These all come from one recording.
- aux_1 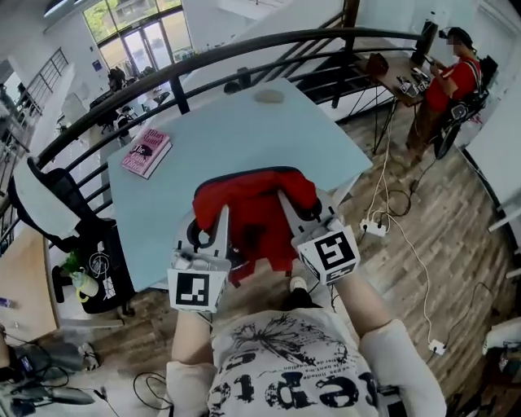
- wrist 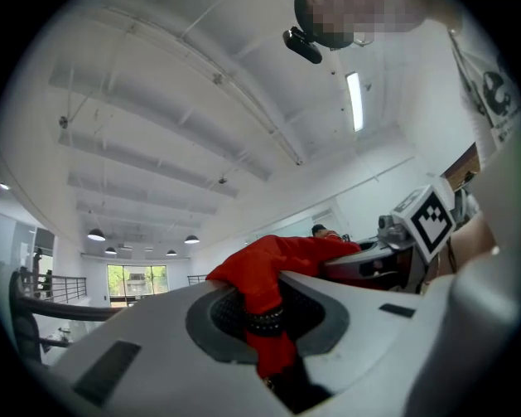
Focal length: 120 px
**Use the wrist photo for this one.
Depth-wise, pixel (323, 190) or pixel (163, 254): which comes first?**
pixel (323, 190)

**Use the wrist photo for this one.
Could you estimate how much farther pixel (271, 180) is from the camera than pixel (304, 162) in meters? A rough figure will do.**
0.6 metres

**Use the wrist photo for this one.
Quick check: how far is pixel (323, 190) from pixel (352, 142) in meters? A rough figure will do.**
1.5 metres

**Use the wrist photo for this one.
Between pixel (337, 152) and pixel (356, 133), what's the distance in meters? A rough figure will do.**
0.7 metres

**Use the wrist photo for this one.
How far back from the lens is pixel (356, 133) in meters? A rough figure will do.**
2.4 metres

